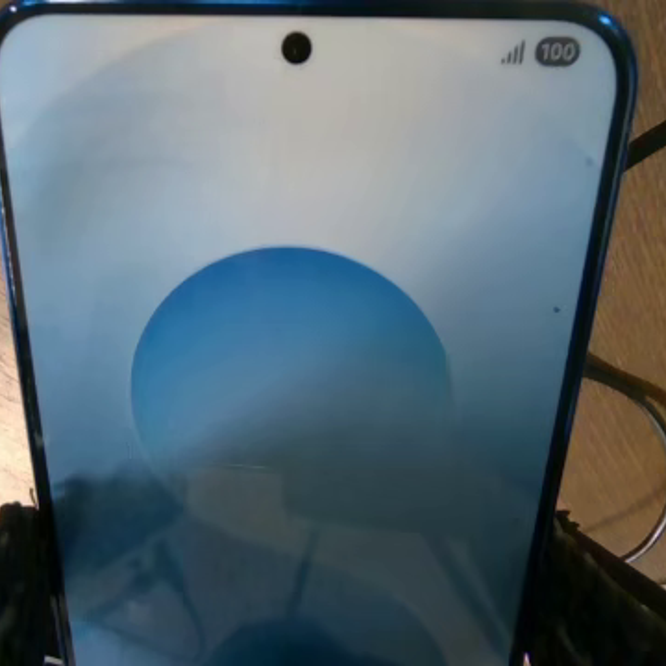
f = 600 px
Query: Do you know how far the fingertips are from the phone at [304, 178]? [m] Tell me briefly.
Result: The gap between the jaw tips and the phone at [304, 178] is about 0.057 meters.
